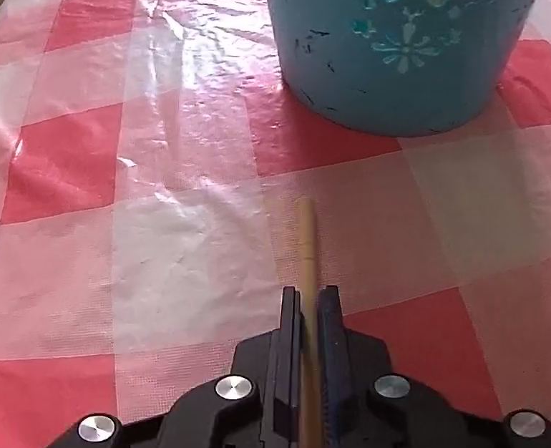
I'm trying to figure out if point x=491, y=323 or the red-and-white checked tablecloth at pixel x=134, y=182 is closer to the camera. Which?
I'd say point x=491, y=323.
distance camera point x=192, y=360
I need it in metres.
0.127 metres, roughly.
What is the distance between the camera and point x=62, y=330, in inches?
The camera is 5.2 inches from point x=62, y=330.
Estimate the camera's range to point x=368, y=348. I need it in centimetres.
The camera is 9.6 centimetres from point x=368, y=348.
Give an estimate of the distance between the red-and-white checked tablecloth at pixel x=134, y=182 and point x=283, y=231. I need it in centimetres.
Around 6.1 centimetres, point to point.
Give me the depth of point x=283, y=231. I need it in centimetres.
I'd say 14.7 centimetres.
